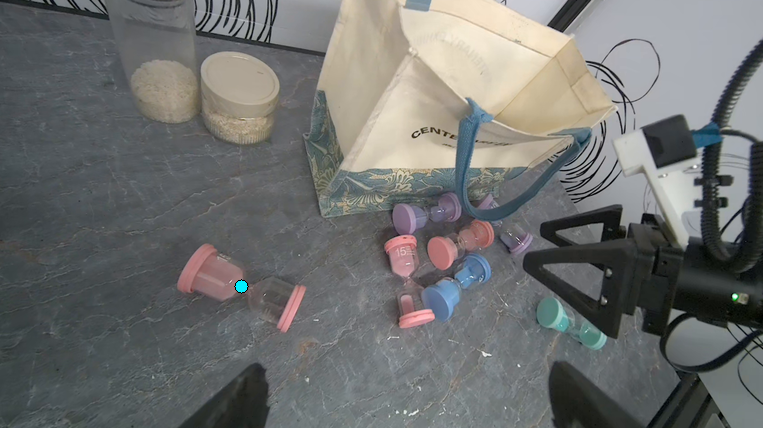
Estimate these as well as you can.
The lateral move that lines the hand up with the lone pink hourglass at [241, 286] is 6.6 inches left.
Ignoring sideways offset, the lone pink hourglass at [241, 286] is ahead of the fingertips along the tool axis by 7.0 inches.
